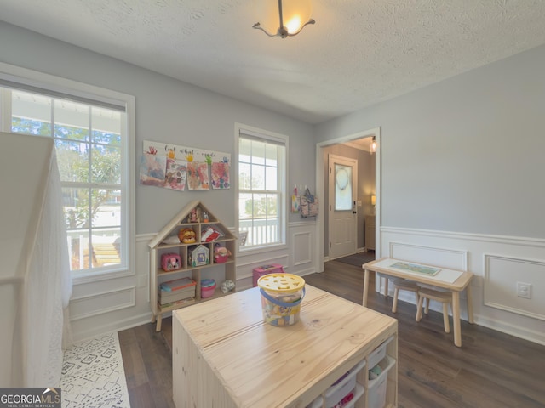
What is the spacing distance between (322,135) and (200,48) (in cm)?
227

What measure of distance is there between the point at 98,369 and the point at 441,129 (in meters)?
3.74

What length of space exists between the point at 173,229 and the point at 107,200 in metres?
0.64

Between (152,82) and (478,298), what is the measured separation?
3.85 metres

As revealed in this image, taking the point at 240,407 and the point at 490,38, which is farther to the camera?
the point at 490,38

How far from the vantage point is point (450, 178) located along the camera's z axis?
231 cm

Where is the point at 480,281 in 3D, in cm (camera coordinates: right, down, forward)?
(201, 75, 211)

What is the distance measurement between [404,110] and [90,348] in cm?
393

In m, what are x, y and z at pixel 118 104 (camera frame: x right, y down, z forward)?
(-1.43, -0.93, 2.04)

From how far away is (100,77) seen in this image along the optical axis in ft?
6.38

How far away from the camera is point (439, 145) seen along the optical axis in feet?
7.81

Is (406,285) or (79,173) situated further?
(406,285)

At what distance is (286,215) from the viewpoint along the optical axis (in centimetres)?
332

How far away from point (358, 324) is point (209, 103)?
2.60 meters

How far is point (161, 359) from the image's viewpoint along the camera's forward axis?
65.7 inches

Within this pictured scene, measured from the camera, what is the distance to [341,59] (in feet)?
6.59

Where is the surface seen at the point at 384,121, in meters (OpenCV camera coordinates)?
(1.45, -1.06, 2.83)

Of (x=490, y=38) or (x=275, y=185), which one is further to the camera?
(x=275, y=185)

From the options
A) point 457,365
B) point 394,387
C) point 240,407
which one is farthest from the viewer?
point 457,365

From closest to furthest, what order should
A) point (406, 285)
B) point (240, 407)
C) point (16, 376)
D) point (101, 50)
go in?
point (16, 376) < point (240, 407) < point (101, 50) < point (406, 285)

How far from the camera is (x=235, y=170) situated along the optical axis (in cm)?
278

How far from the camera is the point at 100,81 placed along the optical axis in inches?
76.4

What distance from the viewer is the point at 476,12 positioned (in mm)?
1501
